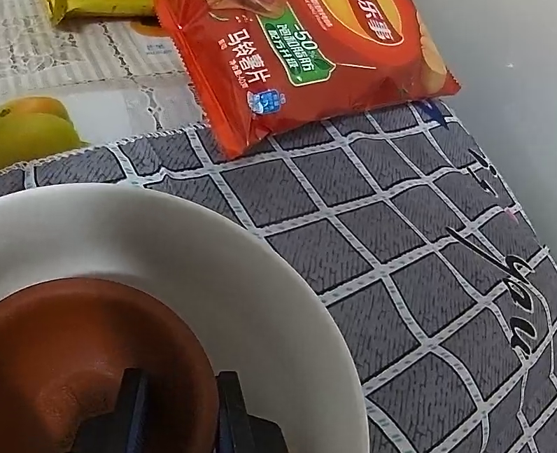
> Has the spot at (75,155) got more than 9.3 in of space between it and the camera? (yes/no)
no
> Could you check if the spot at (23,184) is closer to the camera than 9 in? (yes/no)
yes
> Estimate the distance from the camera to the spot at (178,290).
4.6 in
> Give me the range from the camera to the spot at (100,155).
7.0 in
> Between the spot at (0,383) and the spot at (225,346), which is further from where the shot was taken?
the spot at (225,346)
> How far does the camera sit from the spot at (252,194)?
7.8 in
